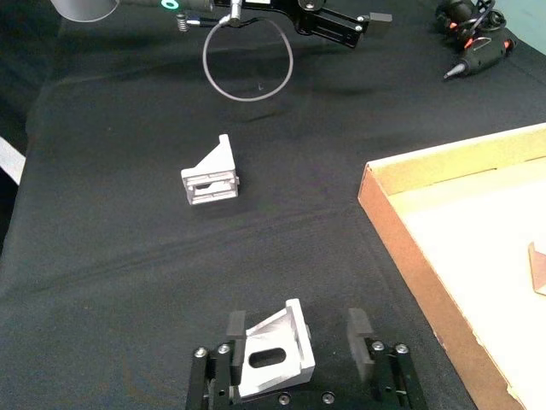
Less than 100 mm between the lens and the point at x=136, y=219? Write 1 for yes and 0 for no.
0
Estimate how far from the lens the point at x=157, y=121 is.
343 mm
Which is closest to the camera between the point at x=478, y=179 and the point at x=113, y=284?
the point at x=113, y=284
please estimate depth for the point at x=281, y=339
197 mm
Could you estimate how far the point at x=255, y=190 is from the camera?
284 mm
